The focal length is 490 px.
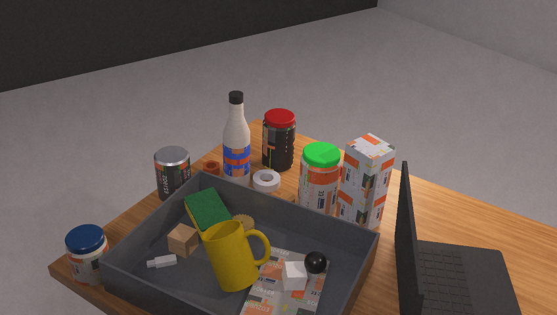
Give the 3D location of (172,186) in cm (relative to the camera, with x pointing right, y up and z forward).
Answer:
(-22.3, -6.0, 102.4)

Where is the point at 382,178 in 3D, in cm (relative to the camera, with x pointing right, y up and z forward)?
(20.1, -4.1, 94.1)

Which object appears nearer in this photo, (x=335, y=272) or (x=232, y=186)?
(x=335, y=272)

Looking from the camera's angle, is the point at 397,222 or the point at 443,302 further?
the point at 397,222

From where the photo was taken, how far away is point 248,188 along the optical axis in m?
0.994

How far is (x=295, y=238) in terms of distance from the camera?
0.982 meters

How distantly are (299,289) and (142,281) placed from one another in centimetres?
26.9

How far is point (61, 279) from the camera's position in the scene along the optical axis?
89.4 centimetres

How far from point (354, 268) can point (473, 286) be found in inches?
8.52

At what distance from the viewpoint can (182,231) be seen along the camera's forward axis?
0.928m

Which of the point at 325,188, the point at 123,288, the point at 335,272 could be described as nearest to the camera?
the point at 123,288

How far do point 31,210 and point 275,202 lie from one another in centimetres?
172.2

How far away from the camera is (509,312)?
2.761ft

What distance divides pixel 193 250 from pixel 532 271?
0.656 meters

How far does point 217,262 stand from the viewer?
2.696ft

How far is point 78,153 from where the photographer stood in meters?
2.645

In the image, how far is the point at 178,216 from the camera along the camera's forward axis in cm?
100.7
